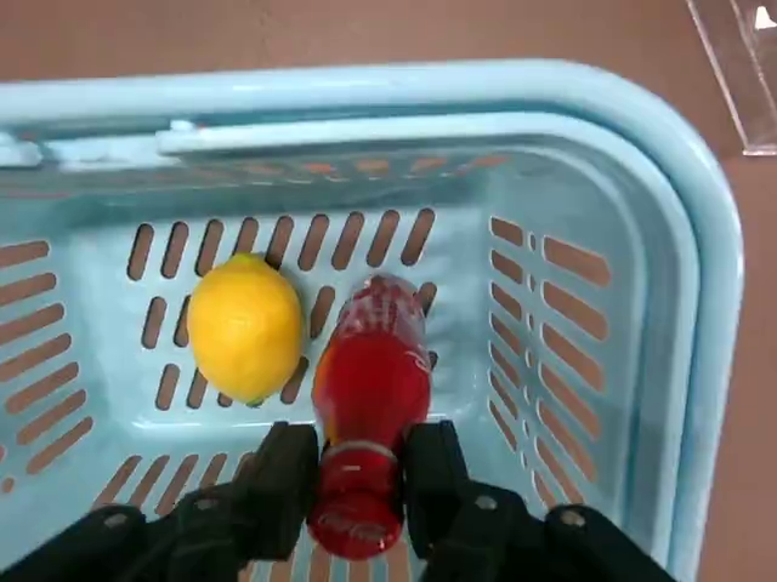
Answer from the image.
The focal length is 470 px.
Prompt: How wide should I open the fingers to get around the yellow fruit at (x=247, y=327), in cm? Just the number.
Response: 7.3

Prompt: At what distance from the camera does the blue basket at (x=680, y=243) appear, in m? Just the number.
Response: 0.120

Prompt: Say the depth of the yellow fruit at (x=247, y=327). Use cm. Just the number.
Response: 25.1

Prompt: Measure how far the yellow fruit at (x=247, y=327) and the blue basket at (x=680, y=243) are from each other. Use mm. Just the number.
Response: 203

